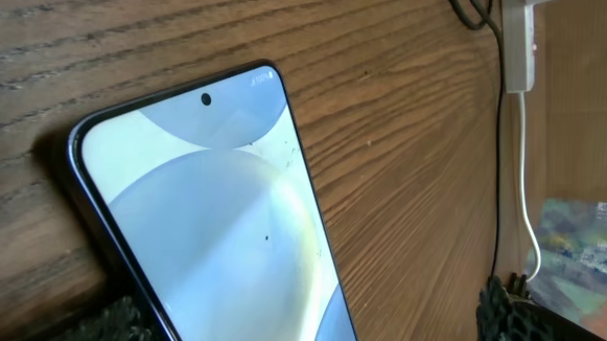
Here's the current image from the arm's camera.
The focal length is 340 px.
### How far must the arm move sideways so the gripper is aligned with the phone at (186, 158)? I need it in inches.
left by 1.5 inches

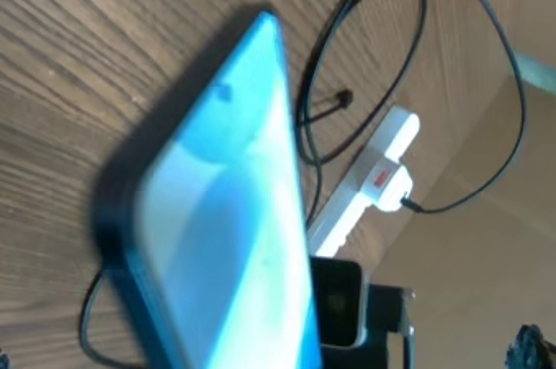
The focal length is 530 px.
### How far must the arm move sideways so the gripper is aligned with the phone? I need it in inches.
left by 0.4 inches

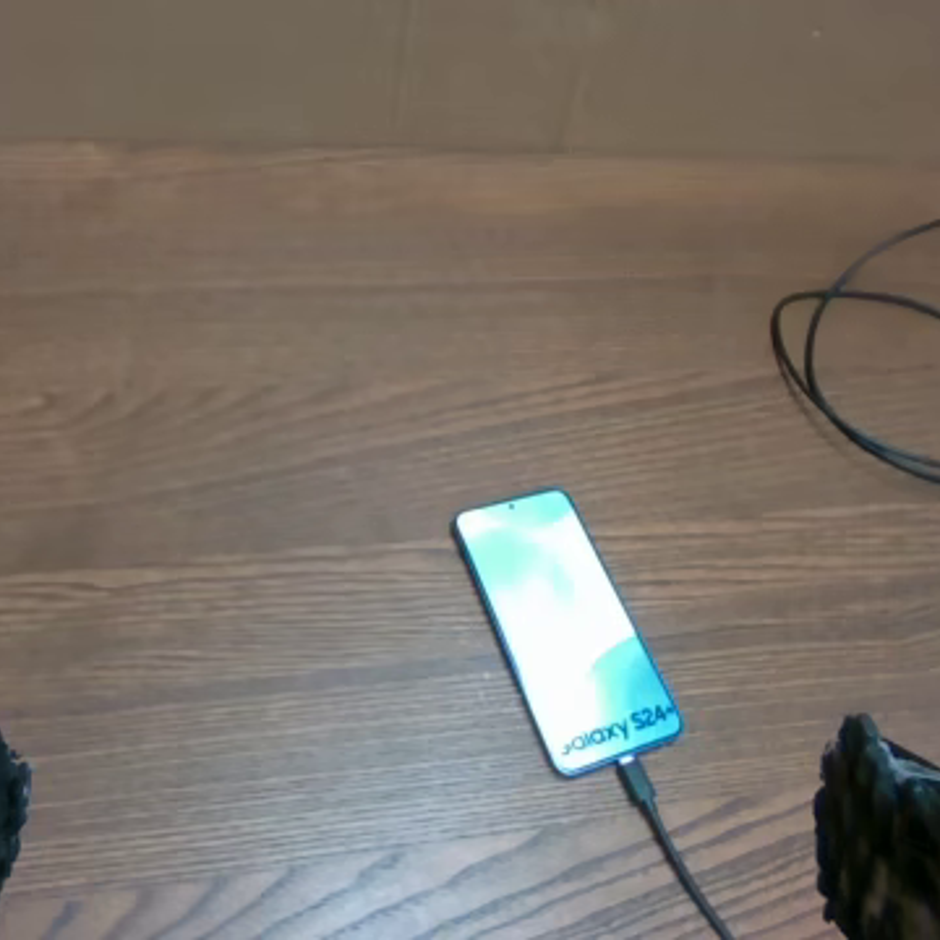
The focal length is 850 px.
### How far must the arm move sideways so the gripper is aligned with the phone? I need it in inches.
right by 3.2 inches

